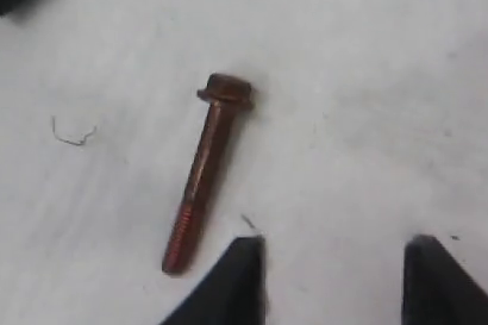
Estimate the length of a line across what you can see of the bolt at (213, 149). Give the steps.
Real span ≈ 6.5 cm
Opposite edges: (191, 262), (229, 75)
Span in the image = √((229 - 191)² + (262 - 75)²) = 191 px
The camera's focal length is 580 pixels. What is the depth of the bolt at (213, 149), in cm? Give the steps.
Distance from the camera = focal length × real span / span in the image = 580 × 6.5 / 191 = 19.7 cm
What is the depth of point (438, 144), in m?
0.189
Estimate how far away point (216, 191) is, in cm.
20.0
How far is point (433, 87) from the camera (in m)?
0.187
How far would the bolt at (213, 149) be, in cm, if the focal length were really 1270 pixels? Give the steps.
Distance from the camera = focal length × real span / span in the image = 1270 × 6.5 / 191 = 43.2 cm
